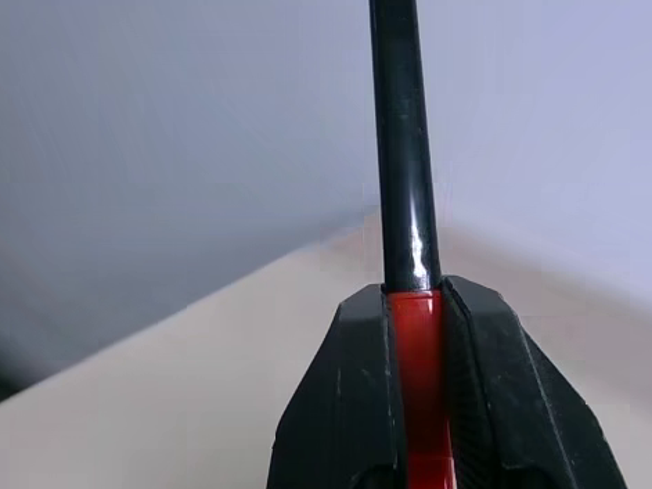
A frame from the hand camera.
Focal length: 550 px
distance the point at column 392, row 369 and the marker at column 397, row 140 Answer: 0.05 metres
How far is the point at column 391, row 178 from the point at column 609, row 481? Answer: 0.06 metres
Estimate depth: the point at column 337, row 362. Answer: 0.07 metres
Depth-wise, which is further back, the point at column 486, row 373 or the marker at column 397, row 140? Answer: the marker at column 397, row 140
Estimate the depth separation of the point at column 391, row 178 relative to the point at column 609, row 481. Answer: 0.04 metres
